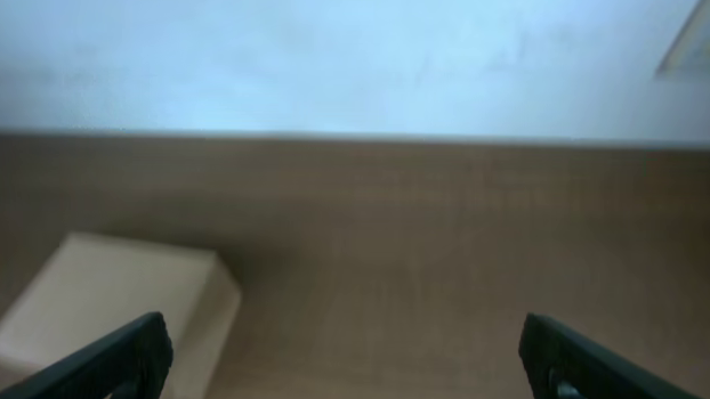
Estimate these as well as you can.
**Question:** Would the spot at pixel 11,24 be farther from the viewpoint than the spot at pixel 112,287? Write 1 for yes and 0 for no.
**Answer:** 1

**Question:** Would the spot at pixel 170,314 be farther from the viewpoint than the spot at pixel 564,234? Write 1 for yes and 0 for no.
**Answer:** 0

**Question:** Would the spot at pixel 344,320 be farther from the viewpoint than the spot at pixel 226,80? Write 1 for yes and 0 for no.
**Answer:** 0

